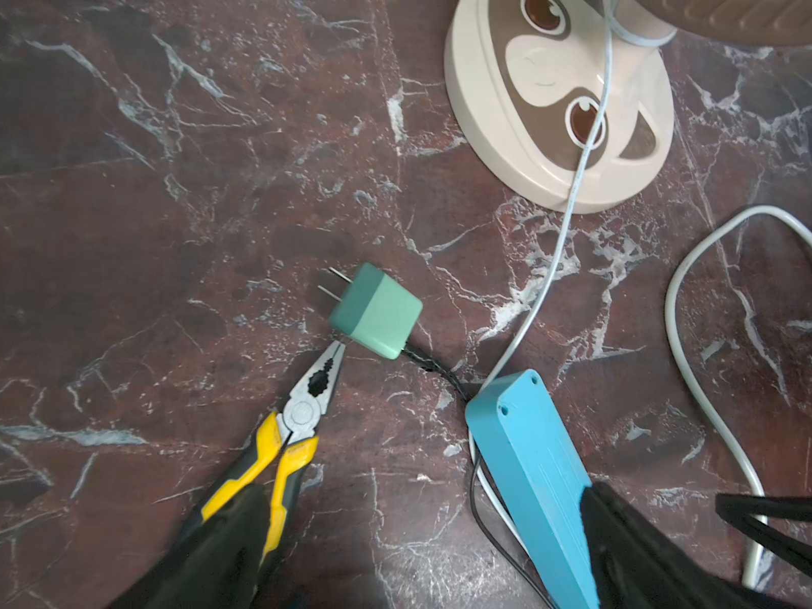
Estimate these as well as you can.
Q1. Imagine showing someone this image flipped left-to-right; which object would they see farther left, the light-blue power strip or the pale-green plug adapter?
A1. The light-blue power strip.

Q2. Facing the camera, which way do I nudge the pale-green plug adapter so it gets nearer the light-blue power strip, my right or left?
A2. Left.

